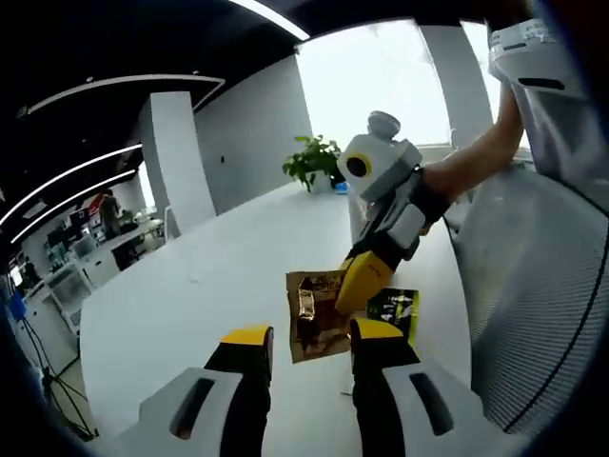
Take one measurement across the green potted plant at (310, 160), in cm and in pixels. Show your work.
True size ~ 24.5 cm
Edges: (295, 154), (335, 172)
Size in pixels = sqrt((335 - 295)**2 + (172 - 154)**2) = 44 px
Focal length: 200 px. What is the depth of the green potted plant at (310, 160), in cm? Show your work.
Depth = focal length * true size / size in pixels = 200 * 24.5 / 44 = 111.4 cm
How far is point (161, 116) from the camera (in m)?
1.915
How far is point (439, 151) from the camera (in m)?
1.946
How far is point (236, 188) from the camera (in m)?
3.264
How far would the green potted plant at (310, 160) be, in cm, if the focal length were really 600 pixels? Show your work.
Depth = focal length * true size / size in pixels = 600 * 24.5 / 44 = 334.1 cm
